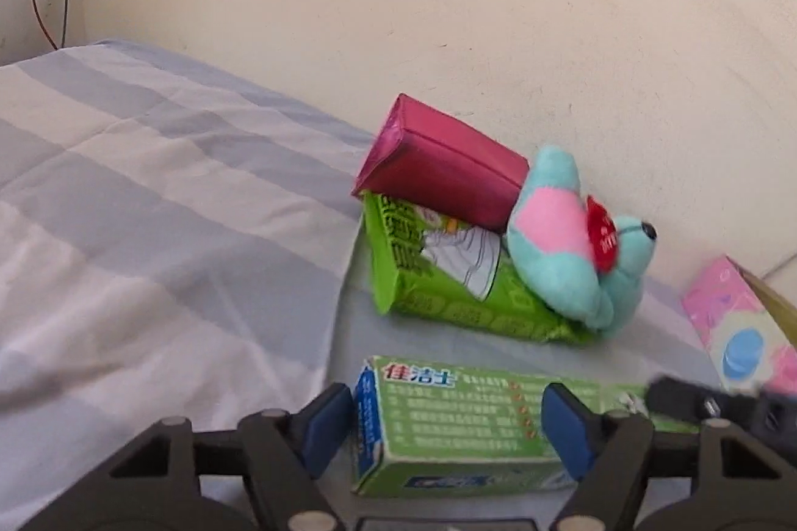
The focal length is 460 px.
Is it false or true that the teal plush toy lies on the side of the green packet at (451,271) opposite the left? Answer: True.
The arm sets a ruler down so it separates the teal plush toy from the green packet at (451,271). Which side of the ruler is the teal plush toy on in the image, right or left? Answer: Right.
